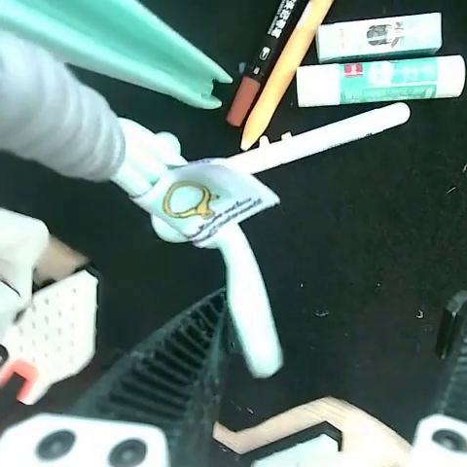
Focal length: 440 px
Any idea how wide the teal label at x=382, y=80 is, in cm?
around 1.9 cm

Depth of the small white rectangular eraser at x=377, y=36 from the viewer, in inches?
around 9.1 in

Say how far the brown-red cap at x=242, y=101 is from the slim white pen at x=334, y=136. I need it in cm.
around 5.4 cm

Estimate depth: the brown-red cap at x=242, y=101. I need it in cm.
around 24.1 cm

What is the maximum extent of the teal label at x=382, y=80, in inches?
around 2.0 in

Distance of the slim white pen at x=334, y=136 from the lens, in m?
around 0.231 m

